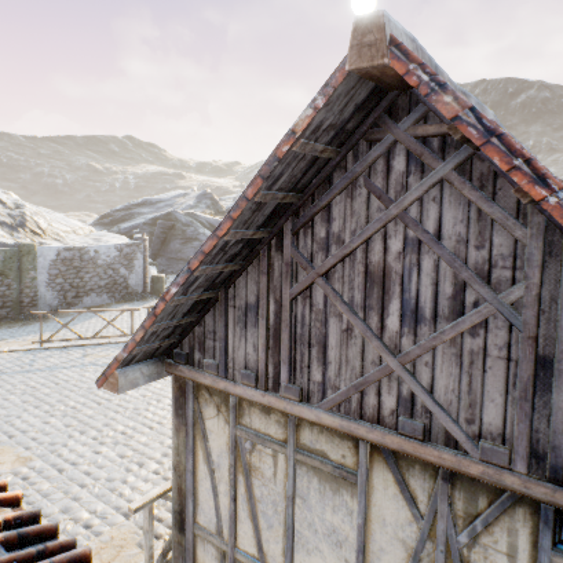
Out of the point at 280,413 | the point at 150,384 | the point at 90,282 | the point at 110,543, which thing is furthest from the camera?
the point at 90,282

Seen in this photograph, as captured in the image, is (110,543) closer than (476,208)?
No

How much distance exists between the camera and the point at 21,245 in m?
18.6

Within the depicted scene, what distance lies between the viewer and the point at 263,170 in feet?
10.5

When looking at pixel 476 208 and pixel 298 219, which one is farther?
pixel 298 219

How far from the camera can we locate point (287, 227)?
12.9 feet

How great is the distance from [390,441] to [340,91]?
2660 mm

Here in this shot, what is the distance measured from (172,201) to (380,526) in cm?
3979

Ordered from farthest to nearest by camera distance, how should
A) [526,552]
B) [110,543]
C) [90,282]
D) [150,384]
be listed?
[90,282]
[150,384]
[110,543]
[526,552]

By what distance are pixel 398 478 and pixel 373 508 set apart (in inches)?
17.5

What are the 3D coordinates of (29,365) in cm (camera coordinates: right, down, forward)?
(-762, 248, 1376)

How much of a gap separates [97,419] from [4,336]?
8640 mm

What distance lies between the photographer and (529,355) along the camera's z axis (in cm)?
291

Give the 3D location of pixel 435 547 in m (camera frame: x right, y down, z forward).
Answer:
(1.27, 2.16, 3.79)

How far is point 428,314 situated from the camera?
10.8 ft

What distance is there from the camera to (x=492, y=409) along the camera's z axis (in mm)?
3130

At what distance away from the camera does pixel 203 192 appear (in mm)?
41608

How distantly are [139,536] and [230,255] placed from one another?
205 inches

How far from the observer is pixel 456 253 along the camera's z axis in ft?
10.2

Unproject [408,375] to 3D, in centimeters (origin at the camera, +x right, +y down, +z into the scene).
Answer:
(97, 70, 343)

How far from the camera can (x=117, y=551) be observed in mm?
6628

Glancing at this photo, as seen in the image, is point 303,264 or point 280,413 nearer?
point 303,264

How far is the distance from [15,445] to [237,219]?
857 cm
